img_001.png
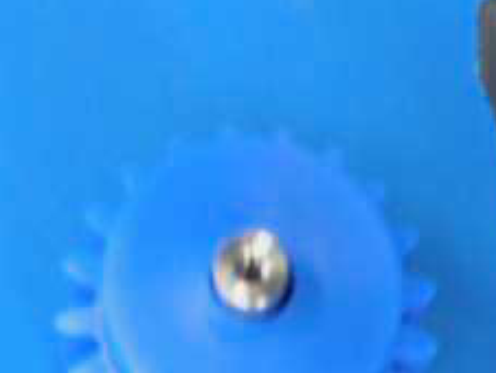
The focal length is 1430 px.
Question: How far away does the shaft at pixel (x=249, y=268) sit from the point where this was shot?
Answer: 22.4 cm

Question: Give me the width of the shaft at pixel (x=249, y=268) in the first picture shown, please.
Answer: 1.2 cm

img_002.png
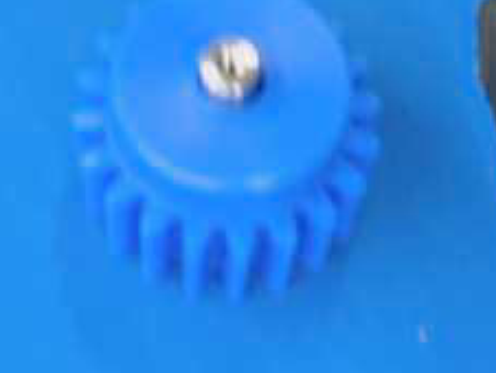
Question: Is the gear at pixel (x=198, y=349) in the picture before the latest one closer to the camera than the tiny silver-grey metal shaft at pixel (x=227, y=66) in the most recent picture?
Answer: Yes

